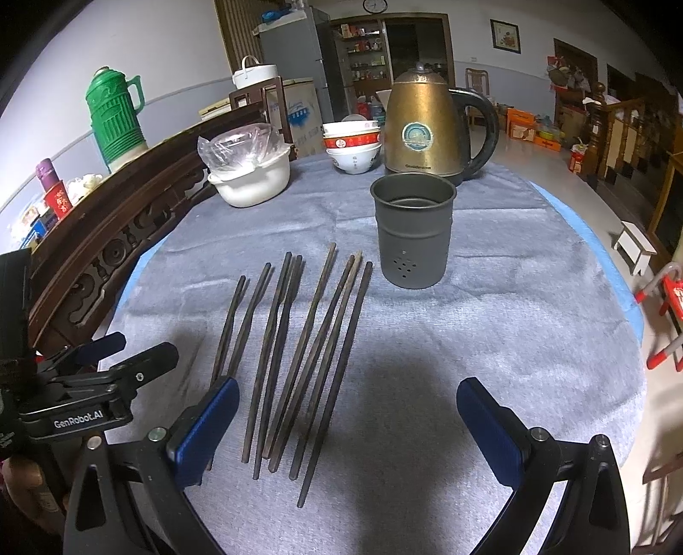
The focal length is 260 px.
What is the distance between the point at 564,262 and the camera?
262 millimetres

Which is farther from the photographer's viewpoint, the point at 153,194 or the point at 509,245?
the point at 153,194

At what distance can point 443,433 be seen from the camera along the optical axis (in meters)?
0.175

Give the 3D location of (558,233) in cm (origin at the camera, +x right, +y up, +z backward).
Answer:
(33.1, 10.6, -29.9)

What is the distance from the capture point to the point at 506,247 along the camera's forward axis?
0.977 feet

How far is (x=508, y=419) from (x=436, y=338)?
0.164 metres

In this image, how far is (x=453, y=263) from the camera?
11.43 inches

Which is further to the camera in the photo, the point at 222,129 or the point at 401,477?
the point at 222,129

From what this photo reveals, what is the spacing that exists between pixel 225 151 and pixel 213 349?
360mm

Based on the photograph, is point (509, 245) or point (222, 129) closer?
point (509, 245)

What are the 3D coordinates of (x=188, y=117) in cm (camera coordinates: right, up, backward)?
(-116.2, 135.7, -132.2)

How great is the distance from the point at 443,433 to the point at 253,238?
37.5cm

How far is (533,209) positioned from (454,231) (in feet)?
0.608

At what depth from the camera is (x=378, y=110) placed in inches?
127.81

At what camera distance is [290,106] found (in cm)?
159.0

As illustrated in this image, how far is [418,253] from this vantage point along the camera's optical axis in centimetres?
23.8

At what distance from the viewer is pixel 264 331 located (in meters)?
0.268
